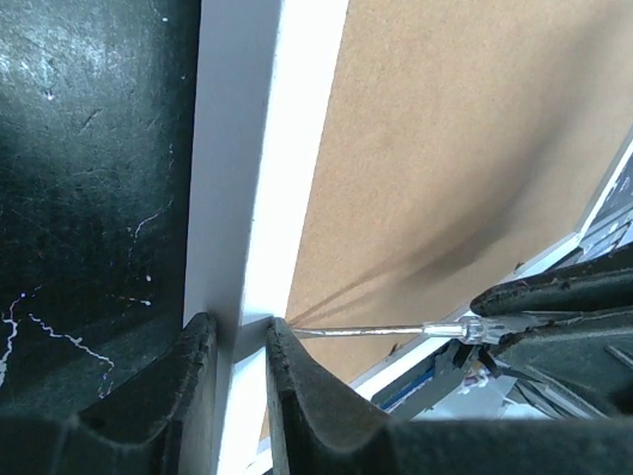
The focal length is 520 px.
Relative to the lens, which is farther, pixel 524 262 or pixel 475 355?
pixel 475 355

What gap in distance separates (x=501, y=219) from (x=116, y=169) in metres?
0.198

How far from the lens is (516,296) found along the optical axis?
7.53 inches

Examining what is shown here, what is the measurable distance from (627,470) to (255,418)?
0.152 m

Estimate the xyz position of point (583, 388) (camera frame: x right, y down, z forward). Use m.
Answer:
(0.098, 0.056, 0.202)

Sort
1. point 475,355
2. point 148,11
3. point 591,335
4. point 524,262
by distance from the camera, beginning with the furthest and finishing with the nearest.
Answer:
point 475,355 → point 524,262 → point 591,335 → point 148,11

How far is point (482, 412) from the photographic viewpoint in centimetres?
65.1

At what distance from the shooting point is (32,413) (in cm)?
13.0

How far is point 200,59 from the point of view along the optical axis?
112 mm

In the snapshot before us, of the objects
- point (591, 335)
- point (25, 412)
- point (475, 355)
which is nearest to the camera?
point (25, 412)

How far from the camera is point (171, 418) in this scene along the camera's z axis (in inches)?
2.81

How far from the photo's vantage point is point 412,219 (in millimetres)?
191

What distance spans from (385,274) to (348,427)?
0.425 feet

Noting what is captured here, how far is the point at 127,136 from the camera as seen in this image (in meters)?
0.112

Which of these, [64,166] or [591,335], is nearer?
[64,166]

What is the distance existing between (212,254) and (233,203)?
1.8 centimetres

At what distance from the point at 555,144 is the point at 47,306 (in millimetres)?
236

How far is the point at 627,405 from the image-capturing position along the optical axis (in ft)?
0.684

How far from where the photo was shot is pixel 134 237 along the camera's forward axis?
0.127m

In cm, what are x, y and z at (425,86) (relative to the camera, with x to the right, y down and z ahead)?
(3.0, -4.3, 15.5)

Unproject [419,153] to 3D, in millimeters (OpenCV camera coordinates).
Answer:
(32, -26, 171)

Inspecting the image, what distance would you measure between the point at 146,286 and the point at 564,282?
14.3 centimetres

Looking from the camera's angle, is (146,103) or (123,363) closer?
(146,103)
